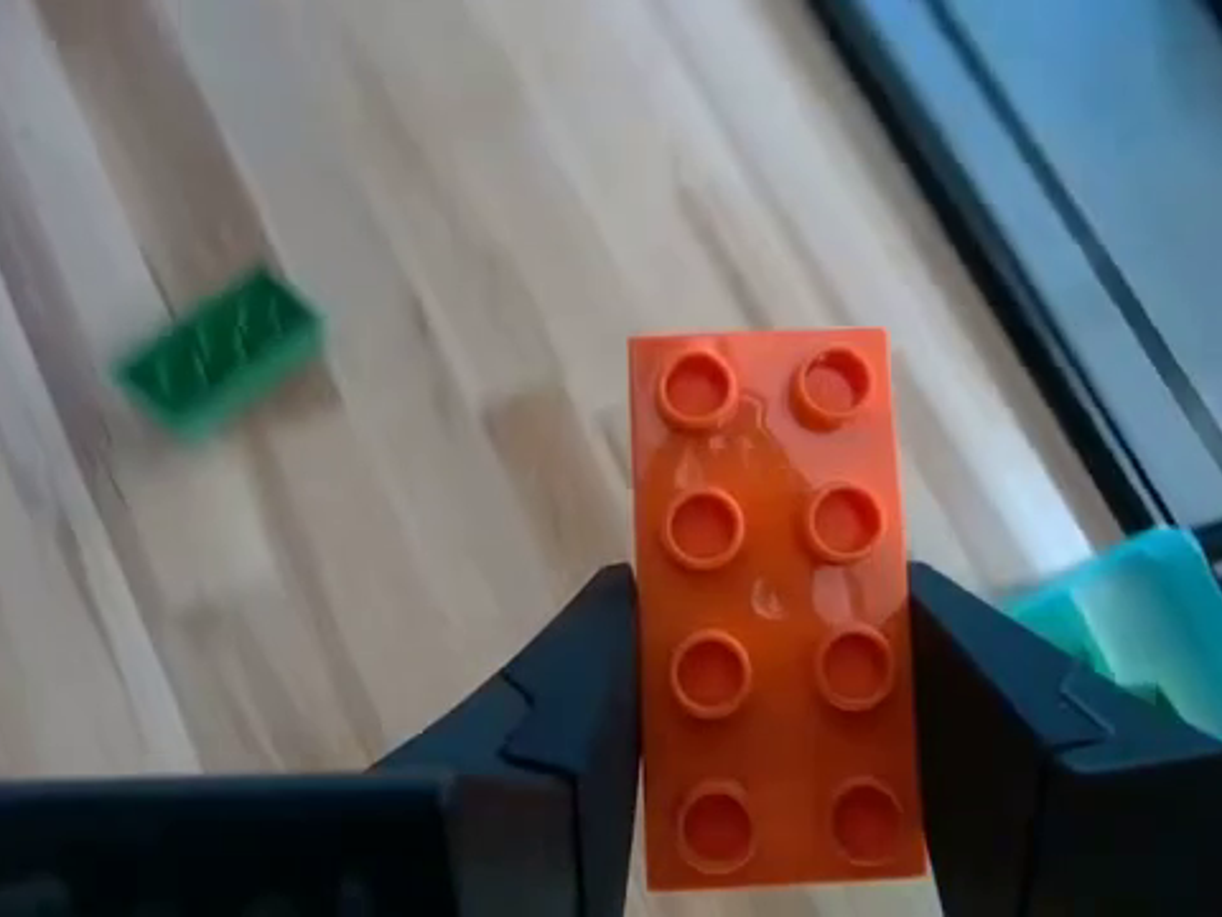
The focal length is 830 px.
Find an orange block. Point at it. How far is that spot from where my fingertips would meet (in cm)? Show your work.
Where the fingertips would meet: pixel (762, 601), depth ≈ 10.9 cm
Orange block: pixel (782, 798), depth ≈ 9.0 cm
Forward = object depth - fingertip depth = 9.0 - 10.9 = -1.9 cm
Right of the fingertips ≈ 0.0 cm
Down from the fingertips ≈ 1.8 cm
Straight-line distance = √(forward² + right² + down²) = √((-1.9)² + 0.0² + 1.8²) = 2.6 cm
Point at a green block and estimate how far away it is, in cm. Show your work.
Position in the image: (245, 340)
Edge pixels: (147, 412), (300, 298)
Size in pixels = √((300 - 147)² + (412 - 298)²) = 191 px
True size ≈ 6.4 cm
Depth = focal length · true size / size in pixels = 830 · 6.4 / 191 = 27.8 cm
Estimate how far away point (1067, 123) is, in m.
1.861
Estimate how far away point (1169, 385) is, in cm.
170.7
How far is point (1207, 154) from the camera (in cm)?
201.8
